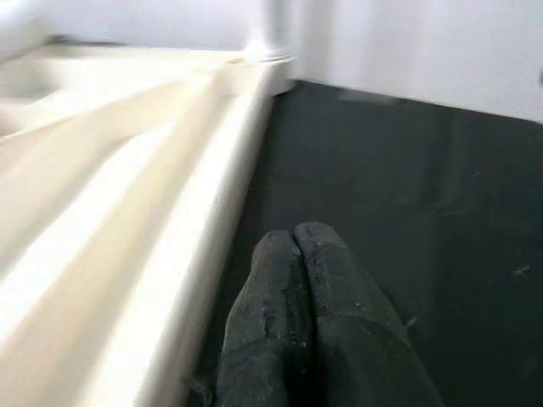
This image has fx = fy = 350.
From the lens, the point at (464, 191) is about 26 cm away.
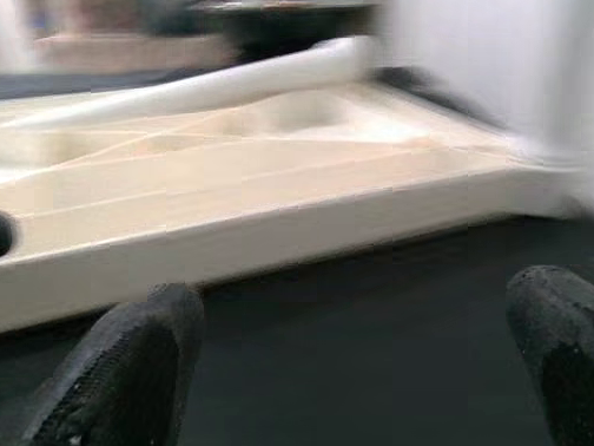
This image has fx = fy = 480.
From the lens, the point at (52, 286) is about 24 cm away.
